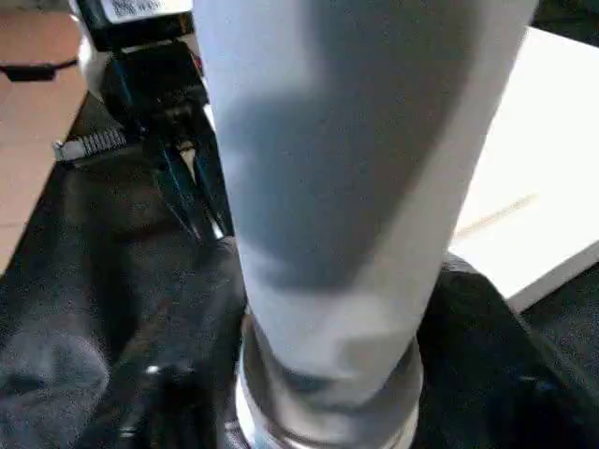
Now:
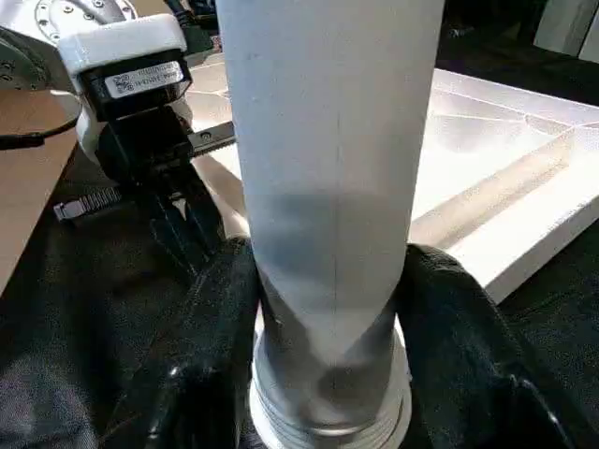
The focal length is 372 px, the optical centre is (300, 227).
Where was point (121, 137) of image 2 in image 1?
[126, 73]
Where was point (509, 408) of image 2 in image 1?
on the gripper
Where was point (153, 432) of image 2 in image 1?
on the gripper
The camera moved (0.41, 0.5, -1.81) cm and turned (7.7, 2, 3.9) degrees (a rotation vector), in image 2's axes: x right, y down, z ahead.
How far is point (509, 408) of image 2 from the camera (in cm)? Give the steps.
Same point in image 1: it moves with the camera, so can't triangulate
Estimated depth ≈ 5.0 cm
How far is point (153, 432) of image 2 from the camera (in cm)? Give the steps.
Same point in image 1: it moves with the camera, so can't triangulate
Estimated depth ≈ 4.4 cm
